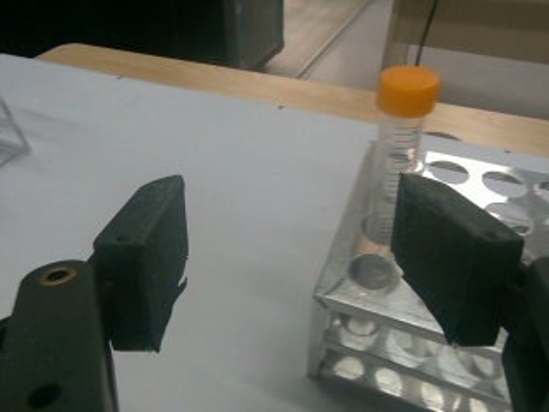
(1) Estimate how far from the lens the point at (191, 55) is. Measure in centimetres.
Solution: 143.7 cm
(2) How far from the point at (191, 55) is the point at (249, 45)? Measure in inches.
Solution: 13.0 in
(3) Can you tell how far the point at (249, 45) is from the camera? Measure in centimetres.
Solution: 165.5 cm
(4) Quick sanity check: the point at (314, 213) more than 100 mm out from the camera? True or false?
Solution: true
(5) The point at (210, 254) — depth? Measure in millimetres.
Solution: 238 mm
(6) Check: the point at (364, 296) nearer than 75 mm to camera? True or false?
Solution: false
